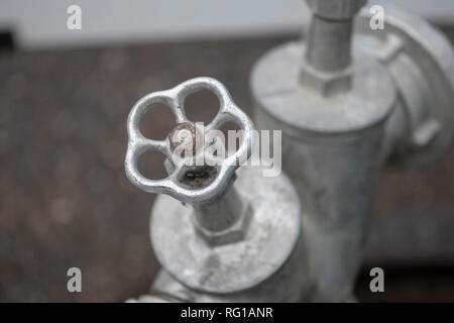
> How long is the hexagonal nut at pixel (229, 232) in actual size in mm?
My estimate is 30 mm.
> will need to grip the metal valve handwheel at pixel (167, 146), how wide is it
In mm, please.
About 64 mm.
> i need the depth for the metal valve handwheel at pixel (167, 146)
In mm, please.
442 mm or so.
